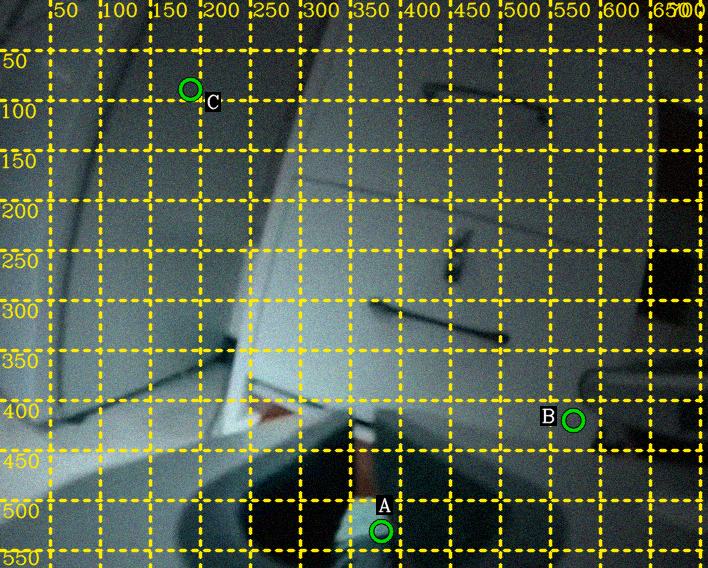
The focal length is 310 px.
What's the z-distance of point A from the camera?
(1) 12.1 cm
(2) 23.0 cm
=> 2
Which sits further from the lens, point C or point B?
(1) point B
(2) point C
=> 2
